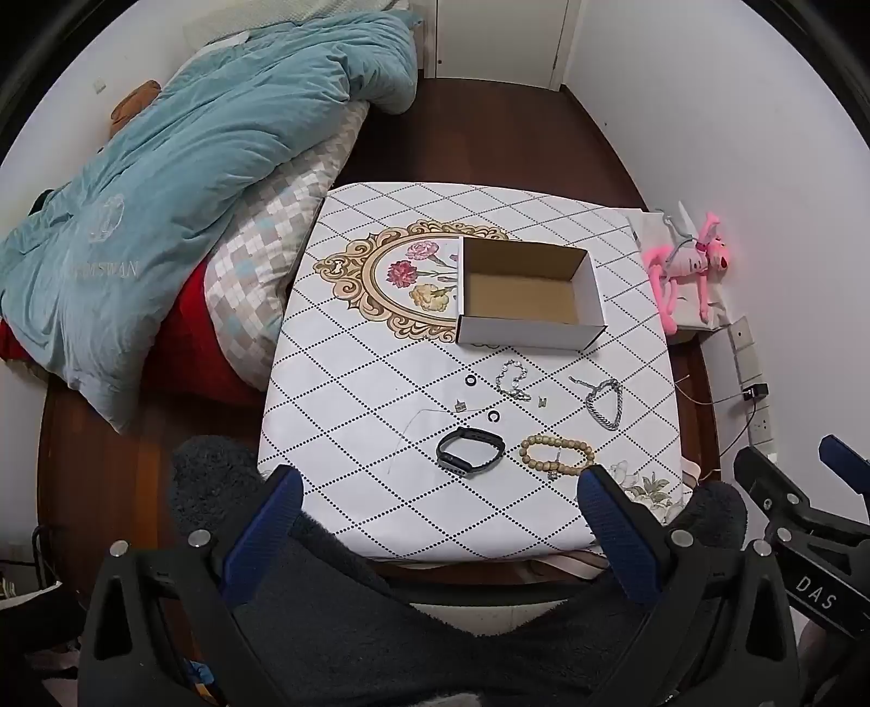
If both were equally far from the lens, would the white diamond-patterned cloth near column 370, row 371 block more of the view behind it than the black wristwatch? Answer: yes
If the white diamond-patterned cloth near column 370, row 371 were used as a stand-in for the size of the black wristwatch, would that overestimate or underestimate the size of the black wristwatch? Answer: overestimate
